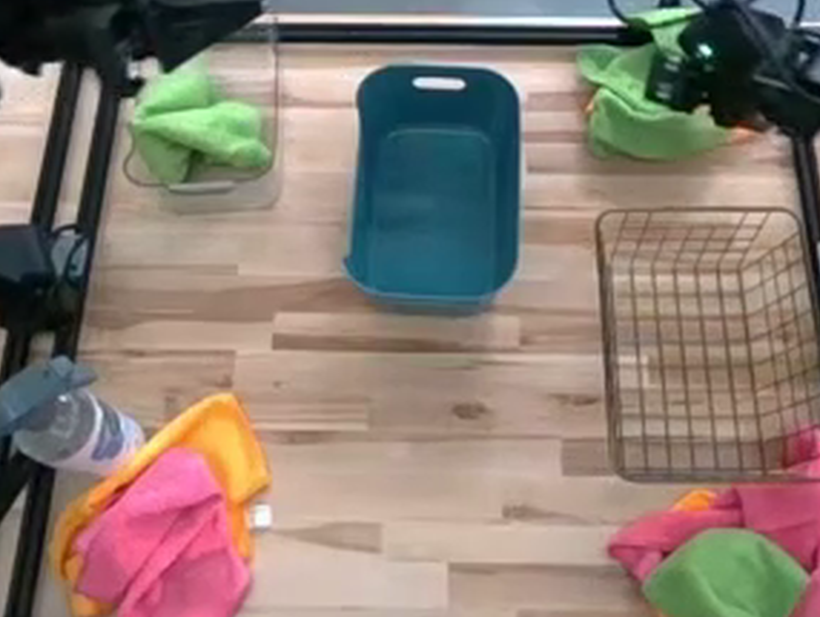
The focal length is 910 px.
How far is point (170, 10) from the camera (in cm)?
60.5
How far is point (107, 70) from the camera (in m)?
0.573
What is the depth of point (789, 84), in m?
0.787
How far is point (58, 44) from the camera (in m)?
0.641
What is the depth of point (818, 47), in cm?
77.9
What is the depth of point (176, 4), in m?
0.608
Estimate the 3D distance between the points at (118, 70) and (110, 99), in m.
0.023
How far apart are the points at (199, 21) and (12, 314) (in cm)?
48.0
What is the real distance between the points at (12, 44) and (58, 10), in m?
0.046
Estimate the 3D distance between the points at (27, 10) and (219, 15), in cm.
14.1
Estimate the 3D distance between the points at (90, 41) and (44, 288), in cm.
45.0
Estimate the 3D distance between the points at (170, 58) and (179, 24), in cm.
2.4
